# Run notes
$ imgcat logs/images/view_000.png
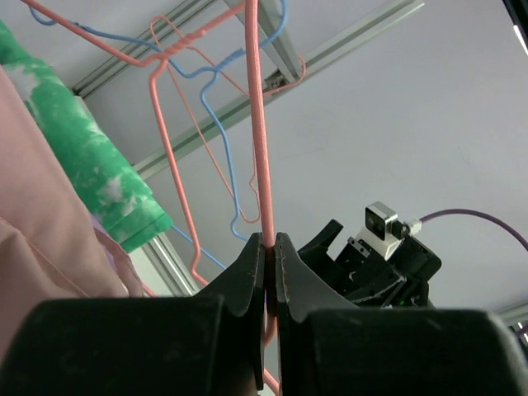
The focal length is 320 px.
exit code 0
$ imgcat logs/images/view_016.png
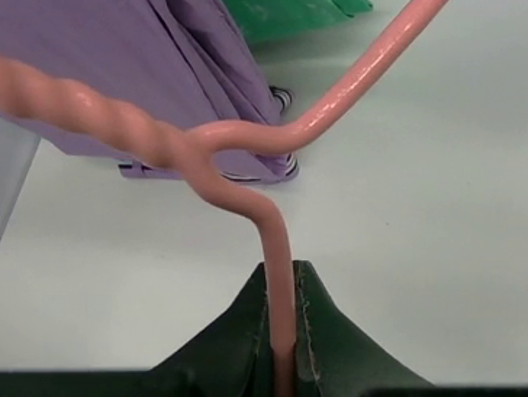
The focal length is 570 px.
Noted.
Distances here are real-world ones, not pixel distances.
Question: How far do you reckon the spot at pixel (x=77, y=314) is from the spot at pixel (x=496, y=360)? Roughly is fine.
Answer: 39 centimetres

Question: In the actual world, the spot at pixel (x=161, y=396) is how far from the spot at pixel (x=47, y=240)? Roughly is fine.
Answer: 62 centimetres

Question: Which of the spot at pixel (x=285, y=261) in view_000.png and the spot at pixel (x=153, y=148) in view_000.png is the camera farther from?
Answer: The spot at pixel (x=153, y=148) in view_000.png

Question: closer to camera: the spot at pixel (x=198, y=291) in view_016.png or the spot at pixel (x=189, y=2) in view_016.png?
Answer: The spot at pixel (x=189, y=2) in view_016.png

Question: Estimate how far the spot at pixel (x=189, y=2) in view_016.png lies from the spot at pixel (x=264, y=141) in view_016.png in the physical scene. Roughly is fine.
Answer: 22 centimetres

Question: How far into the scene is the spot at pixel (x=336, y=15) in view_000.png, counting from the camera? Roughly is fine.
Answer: 71 centimetres

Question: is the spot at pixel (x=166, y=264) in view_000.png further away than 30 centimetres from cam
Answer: Yes

